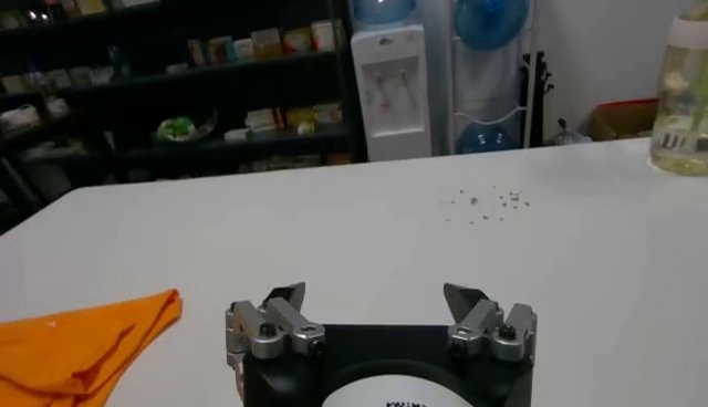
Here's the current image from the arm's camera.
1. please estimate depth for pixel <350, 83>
About 1768 mm.
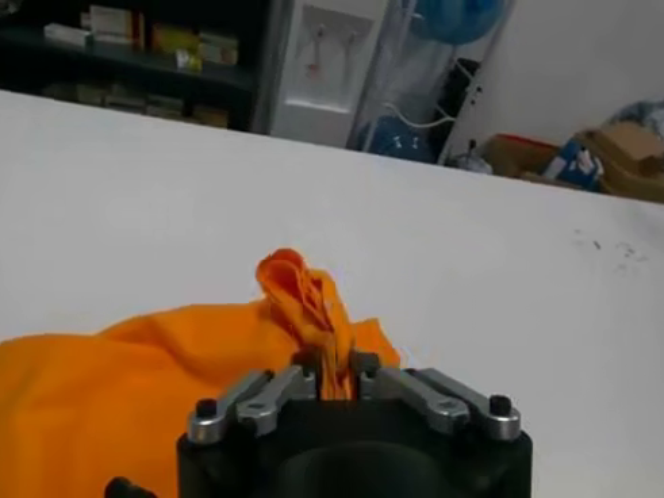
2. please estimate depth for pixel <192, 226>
About 434 mm.
